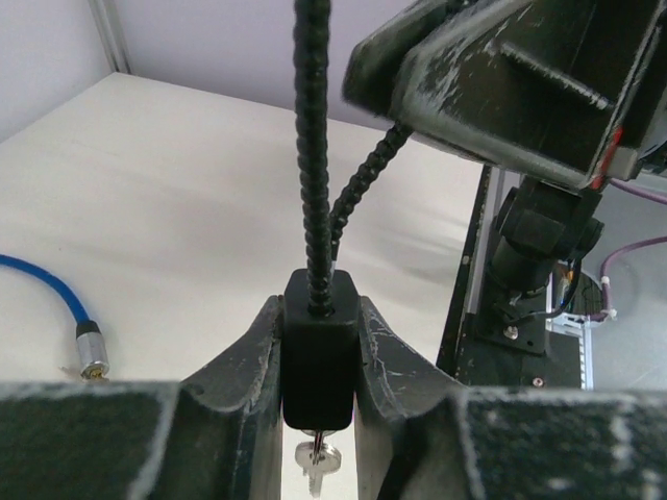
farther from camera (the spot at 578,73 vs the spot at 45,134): The spot at 45,134
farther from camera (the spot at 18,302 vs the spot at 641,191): The spot at 641,191
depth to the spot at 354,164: 0.679 meters
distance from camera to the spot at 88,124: 0.724 meters
